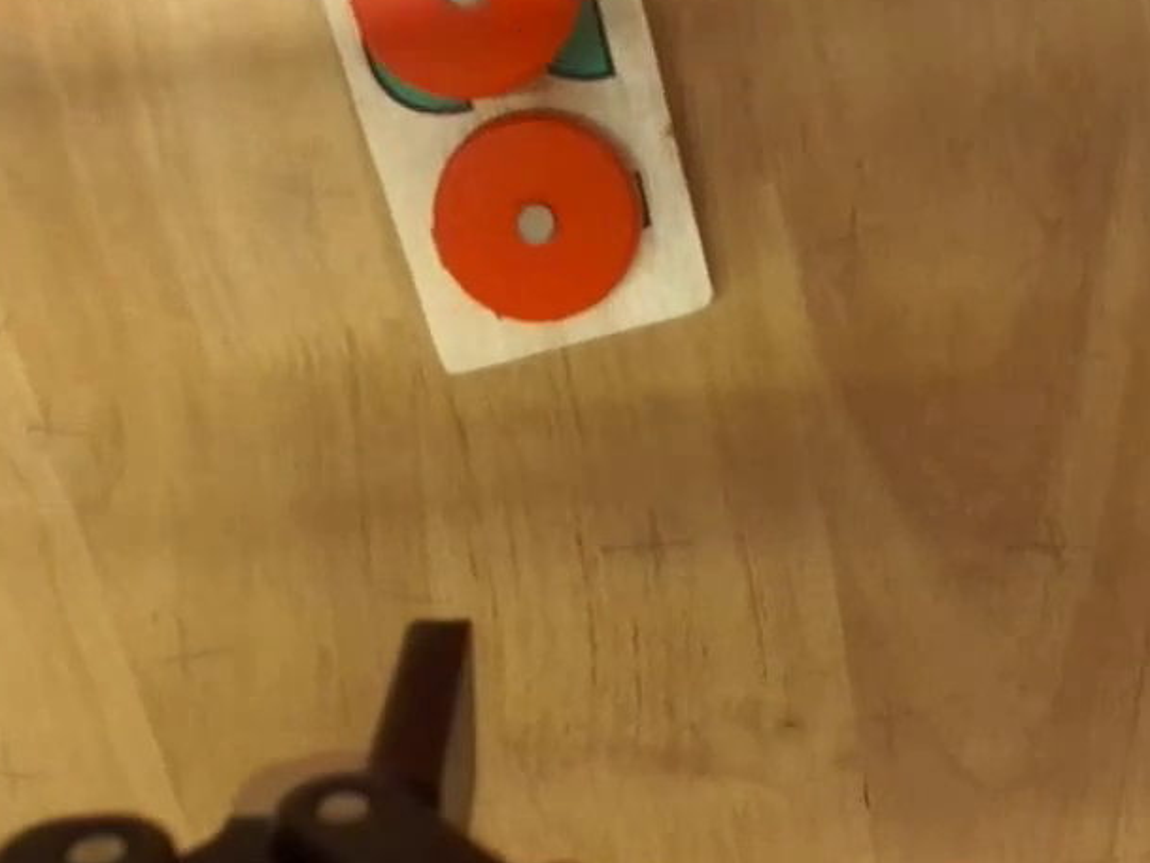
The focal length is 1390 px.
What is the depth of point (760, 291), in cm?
26.9
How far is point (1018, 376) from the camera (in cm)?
27.5
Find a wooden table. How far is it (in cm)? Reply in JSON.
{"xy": [129, 265], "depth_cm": 26.7}
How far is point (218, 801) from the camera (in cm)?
31.2
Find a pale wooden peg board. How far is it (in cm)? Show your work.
Pixel: (595, 318)
Endpoints: (349, 86), (643, 7)
Apparent size = √((643 - 349)² + (86 - 7)²) = 304 px
True size ≈ 5.3 cm
Depth = focal length × true size / apparent size = 1390 × 5.3 / 304 = 24.2 cm
